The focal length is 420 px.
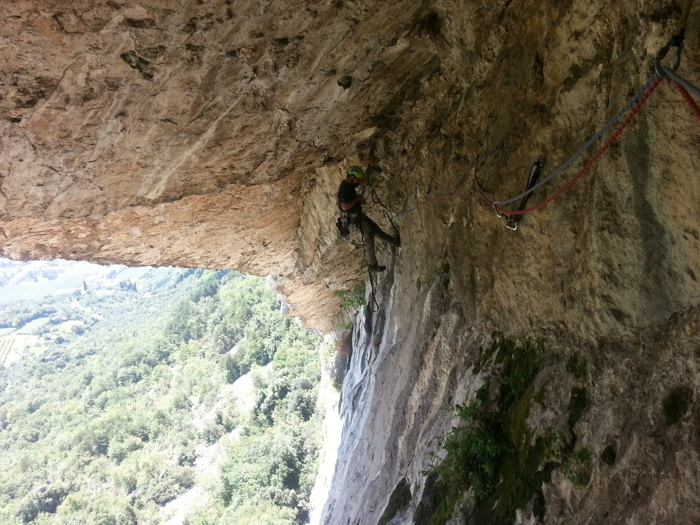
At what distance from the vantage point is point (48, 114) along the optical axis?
3.22 metres

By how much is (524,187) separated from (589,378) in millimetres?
1432

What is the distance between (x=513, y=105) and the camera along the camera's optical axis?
3.35 meters

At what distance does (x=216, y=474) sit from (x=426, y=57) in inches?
1567

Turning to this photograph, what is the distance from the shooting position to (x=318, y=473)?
1483cm

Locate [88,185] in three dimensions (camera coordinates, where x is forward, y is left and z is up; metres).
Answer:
(4.07, 2.51, 0.74)

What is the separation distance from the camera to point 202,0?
2760mm

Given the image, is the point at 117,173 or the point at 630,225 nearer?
the point at 630,225

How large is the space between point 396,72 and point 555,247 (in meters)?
2.32

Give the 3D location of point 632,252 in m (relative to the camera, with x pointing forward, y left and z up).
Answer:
(2.40, -1.60, 0.05)

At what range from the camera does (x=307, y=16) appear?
3064mm

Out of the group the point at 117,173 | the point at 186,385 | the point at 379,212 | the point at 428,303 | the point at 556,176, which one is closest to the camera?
the point at 556,176

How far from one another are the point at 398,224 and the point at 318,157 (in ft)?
5.33

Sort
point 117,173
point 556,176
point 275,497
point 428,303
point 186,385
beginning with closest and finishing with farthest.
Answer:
point 556,176 → point 117,173 → point 428,303 → point 275,497 → point 186,385

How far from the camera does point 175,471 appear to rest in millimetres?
41375

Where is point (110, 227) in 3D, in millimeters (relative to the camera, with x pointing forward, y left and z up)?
(6117, 3445, 510)

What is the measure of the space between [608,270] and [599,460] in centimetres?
111

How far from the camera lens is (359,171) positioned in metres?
5.42

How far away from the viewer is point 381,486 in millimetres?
5863

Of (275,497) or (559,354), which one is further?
(275,497)

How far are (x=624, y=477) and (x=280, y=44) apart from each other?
3583mm

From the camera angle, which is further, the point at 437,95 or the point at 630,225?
the point at 437,95

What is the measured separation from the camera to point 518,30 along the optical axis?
10.6 feet
